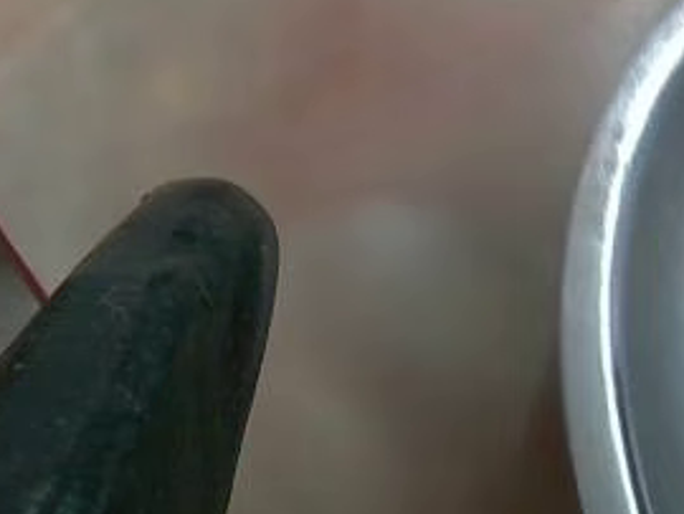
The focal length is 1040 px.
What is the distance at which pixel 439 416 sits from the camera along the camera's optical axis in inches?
5.61

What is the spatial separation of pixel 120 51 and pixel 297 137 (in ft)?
0.13

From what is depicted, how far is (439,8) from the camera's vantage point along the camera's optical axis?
192mm

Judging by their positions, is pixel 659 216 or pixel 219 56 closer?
pixel 659 216

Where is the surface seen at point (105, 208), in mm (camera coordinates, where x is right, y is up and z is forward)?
(-37, 8, 169)

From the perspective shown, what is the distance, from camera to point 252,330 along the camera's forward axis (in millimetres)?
97

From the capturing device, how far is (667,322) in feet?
0.41

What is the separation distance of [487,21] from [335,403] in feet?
0.27

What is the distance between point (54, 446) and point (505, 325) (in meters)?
0.09

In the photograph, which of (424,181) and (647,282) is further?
(424,181)

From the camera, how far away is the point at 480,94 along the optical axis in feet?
0.58

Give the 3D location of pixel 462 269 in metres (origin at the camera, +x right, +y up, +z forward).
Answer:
(0.018, -0.002, 0.156)

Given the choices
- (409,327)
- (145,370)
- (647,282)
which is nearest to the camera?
(145,370)

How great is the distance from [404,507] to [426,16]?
9.6cm

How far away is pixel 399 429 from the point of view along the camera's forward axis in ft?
0.47

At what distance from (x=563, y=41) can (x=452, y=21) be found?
21mm

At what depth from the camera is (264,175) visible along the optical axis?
170 millimetres

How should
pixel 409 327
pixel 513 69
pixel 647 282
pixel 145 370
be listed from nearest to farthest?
1. pixel 145 370
2. pixel 647 282
3. pixel 409 327
4. pixel 513 69

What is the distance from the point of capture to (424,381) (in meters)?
0.15

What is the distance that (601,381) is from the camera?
0.11 metres

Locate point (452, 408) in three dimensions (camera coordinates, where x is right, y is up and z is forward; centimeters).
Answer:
(1.5, -2.1, 14.3)

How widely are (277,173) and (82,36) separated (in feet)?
0.17

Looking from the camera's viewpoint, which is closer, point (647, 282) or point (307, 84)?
point (647, 282)
